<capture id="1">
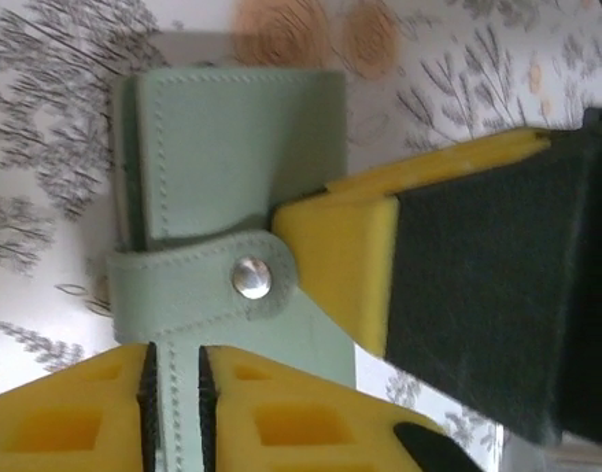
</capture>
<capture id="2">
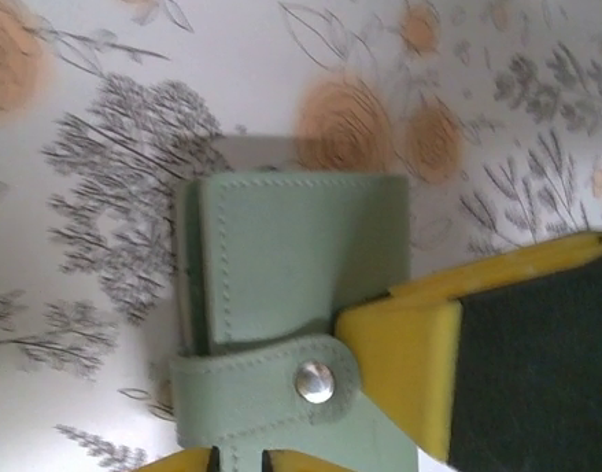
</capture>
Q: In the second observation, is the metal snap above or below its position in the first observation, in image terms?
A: Below.
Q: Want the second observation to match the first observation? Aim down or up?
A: Down.
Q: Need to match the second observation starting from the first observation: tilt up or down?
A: Up.
